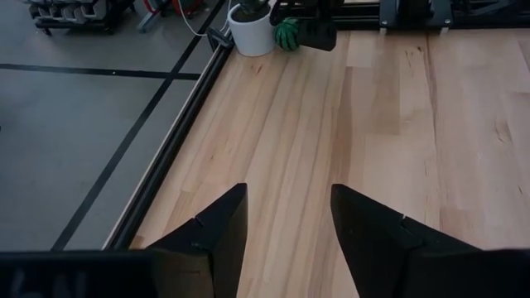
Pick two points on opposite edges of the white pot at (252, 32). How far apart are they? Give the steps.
Actual span ≈ 7.9 cm
Opposite edges: (232, 34), (270, 24)
Apparent span = √((270 - 232)² + (34 - 24)²) = 39 px
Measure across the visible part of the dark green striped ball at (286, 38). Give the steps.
Actual span ≈ 5.9 cm
Opposite edges: (285, 19), (287, 50)
Apparent span = √((287 - 285)² + (50 - 19)²) = 31 px
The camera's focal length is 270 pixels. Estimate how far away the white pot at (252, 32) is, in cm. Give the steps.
Depth = focal length × actual span / apparent span = 270 × 7.9 / 39 = 54.7 cm
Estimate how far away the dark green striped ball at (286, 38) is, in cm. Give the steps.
Depth = focal length × actual span / apparent span = 270 × 5.9 / 31 = 51.4 cm
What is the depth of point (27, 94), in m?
2.191
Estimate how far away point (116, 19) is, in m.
2.592
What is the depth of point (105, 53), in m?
2.388
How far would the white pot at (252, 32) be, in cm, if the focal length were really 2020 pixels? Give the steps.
Depth = focal length × actual span / apparent span = 2020 × 7.9 / 39 = 409.2 cm
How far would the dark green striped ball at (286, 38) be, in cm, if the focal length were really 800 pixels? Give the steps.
Depth = focal length × actual span / apparent span = 800 × 5.9 / 31 = 152.3 cm
